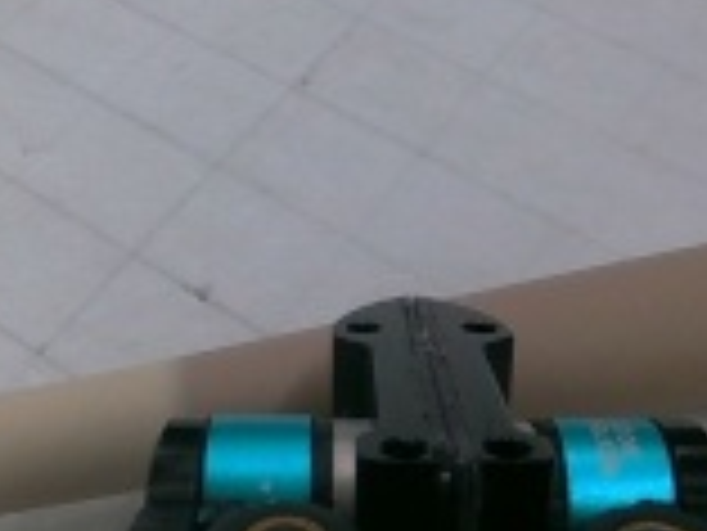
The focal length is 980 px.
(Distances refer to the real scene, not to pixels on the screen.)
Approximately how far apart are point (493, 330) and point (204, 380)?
0.030 metres

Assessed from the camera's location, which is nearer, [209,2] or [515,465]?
[515,465]

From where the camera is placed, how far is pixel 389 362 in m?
0.088

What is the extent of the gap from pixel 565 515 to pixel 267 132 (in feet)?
0.297

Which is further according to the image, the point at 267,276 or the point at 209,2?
the point at 209,2

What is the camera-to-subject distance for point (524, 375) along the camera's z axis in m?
0.103

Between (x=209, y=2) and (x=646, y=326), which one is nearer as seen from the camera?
(x=646, y=326)

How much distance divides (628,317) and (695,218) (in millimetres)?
47

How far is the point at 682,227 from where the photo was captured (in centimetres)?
14.4

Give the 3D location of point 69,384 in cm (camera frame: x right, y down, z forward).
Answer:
(-2.9, 1.2, 9.9)

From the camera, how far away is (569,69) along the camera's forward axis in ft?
0.530

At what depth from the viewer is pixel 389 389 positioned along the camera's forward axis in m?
0.083

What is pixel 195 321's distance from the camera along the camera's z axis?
0.132 metres

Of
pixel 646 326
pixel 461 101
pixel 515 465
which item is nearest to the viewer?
pixel 515 465

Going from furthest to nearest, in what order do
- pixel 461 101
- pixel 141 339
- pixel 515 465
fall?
pixel 461 101
pixel 141 339
pixel 515 465

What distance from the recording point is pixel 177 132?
0.494ft

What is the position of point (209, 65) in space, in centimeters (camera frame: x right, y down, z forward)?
(-2.3, -3.2, 15.9)

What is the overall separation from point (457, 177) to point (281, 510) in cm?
8.5

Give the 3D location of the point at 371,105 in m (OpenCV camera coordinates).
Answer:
(0.003, -0.025, 0.155)

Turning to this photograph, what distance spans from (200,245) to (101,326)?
0.018m

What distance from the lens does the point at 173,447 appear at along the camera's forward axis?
79 millimetres

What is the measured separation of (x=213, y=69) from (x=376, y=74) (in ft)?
0.085

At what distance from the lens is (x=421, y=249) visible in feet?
0.459
